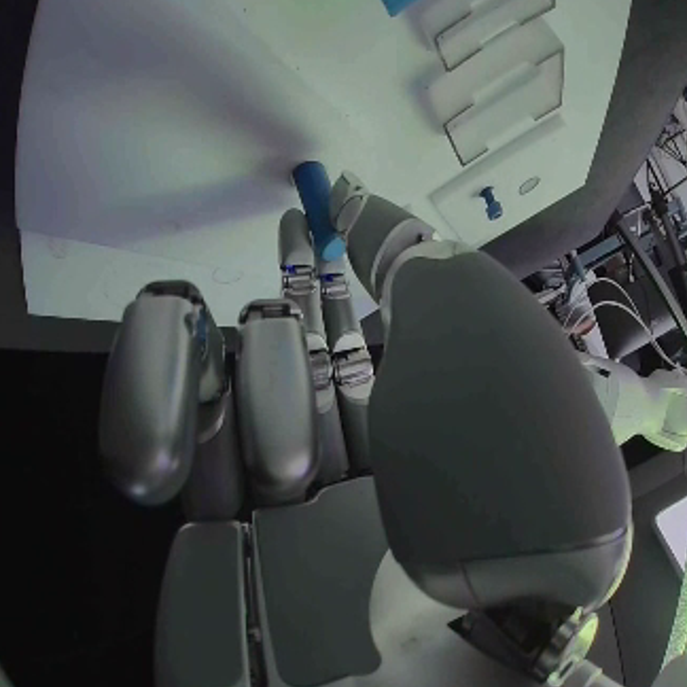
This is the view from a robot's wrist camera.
Q1. ok so the small blue peg seen at (314,204) and the spot at (416,147), which one is further away from the camera in this shot
A1. The spot at (416,147)

Q2. Along the optical axis, what's the offset from the spot at (236,162) to the spot at (427,132)? (Unit: centimeters)
A2. 2.0 centimetres

Q3. What's the camera depth reading for the spot at (444,92)? (Unit: centimeters)
A3. 10.3 centimetres

Q4. Find the distance between the spot at (488,134) and the camera. (Unit: centimeters)
A4. 12.2 centimetres

Q5. Which lies at a shorter distance from the camera: the spot at (473,9) or the spot at (558,124)?
A5. The spot at (473,9)

